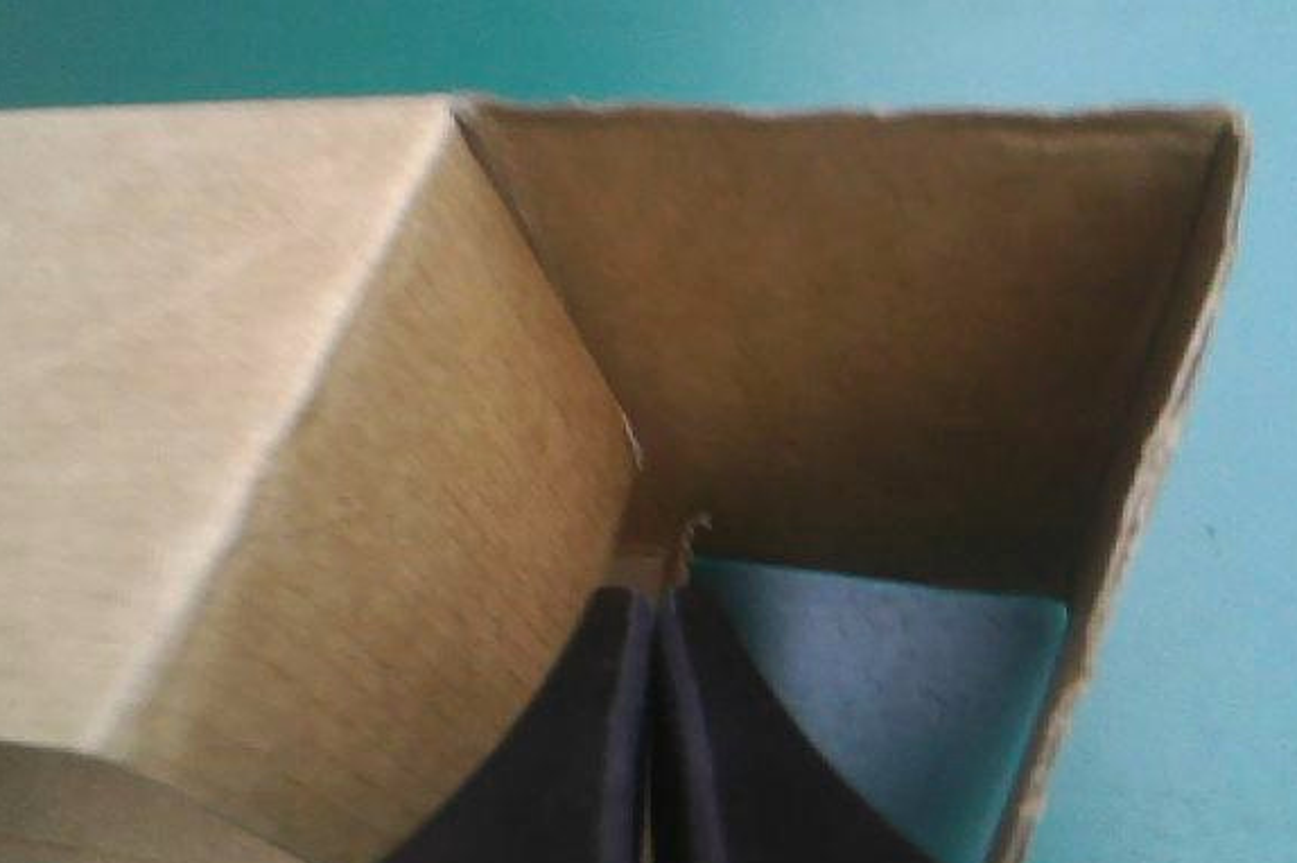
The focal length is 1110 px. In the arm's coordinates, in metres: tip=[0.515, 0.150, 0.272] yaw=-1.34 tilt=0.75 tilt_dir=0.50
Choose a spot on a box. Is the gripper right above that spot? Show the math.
Box: at (310, 391)
Going straight down, the gripper lands at: (806, 742)
Error right in the picture ≈ -0.040 m
Error up in the picture ≈ 0.032 m
Picture right, in the arm's axes = (cos(yaw), sin(yaw)) = (cos(-1.34), sin(-1.34)) = (0.229, -0.973)
Picture up, in the arm's axes = (-sin(yaw), cos(yaw)) = (0.973, 0.229)
Move = error right × picture right + error up × picture up = -0.040 × (0.229, -0.973) + 0.032 × (0.973, 0.229) = (0.022, 0.046) m
Goal = tip + move = (0.515, 0.150) + (0.022, 0.046) = (0.537, 0.196) m
Length of the move = √(0.022² + 0.046²) = 0.051 m
Lined up (within 0.02 m)? 0.051 ≥ 0.02, so no
